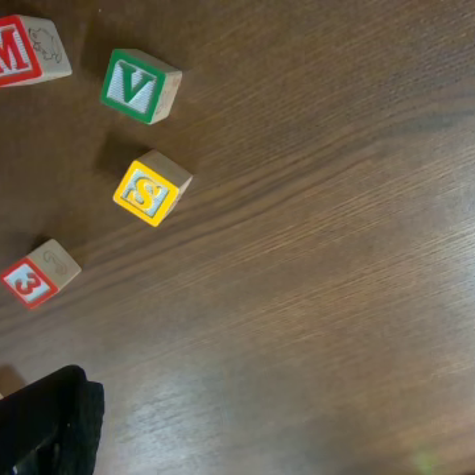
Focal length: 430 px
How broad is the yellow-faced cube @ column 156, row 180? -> Roughly 3 cm.
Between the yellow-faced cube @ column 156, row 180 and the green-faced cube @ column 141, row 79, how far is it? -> Roughly 5 cm.
